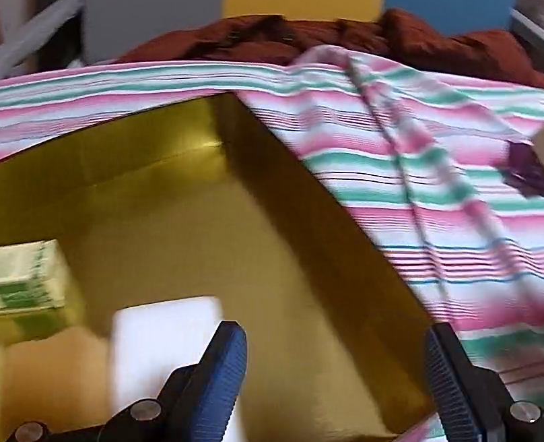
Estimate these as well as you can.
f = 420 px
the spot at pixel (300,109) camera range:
16 in
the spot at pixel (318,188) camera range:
10 in
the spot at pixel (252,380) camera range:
8 in
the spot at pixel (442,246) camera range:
11 in
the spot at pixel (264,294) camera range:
10 in
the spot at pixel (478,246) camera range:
11 in
